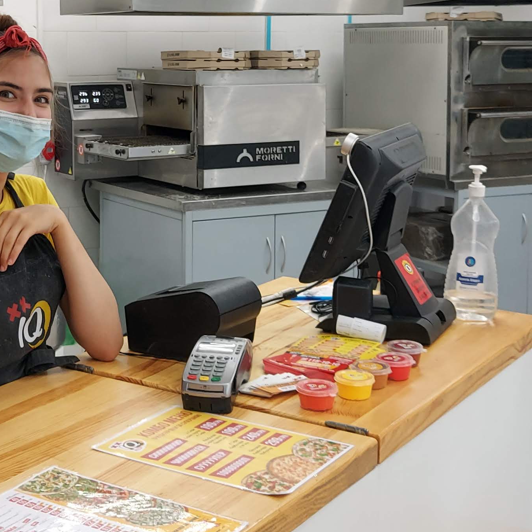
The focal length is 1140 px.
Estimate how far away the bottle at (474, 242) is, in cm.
227.5
